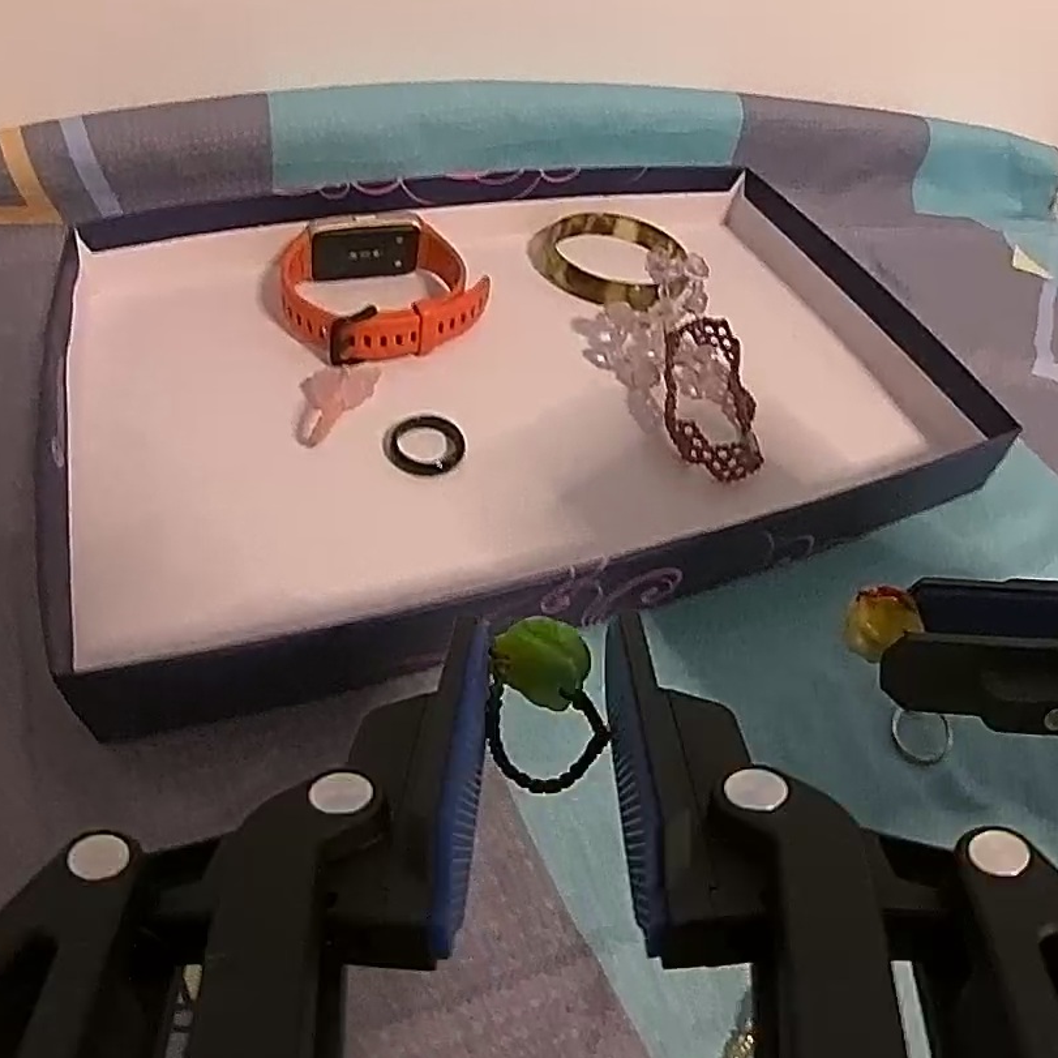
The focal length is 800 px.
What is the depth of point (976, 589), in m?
0.152
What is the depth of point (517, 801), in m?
0.166
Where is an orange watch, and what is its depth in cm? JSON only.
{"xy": [343, 249], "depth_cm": 28.1}
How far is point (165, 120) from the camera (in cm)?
29.9
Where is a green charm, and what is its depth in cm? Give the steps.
Position in the image: (539, 655)
Opposite edges: (520, 695), (566, 623)
Apparent span = sqrt((566 - 520)^2 + (695 - 623)^2) = 85 px
Actual span: about 1.4 cm
Depth = focal length * actual span / apparent span = 800 * 1.4 / 85 = 13.2 cm
